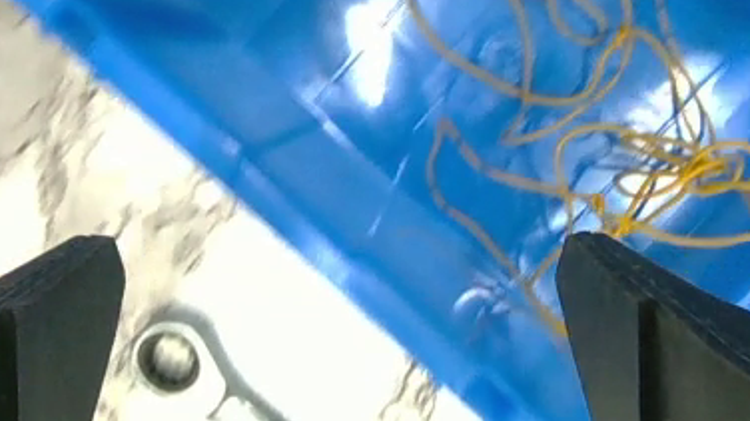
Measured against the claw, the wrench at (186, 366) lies left.
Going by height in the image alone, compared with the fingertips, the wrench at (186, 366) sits lower.
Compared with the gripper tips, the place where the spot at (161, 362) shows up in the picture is lower.
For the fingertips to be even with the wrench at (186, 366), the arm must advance 5 cm.
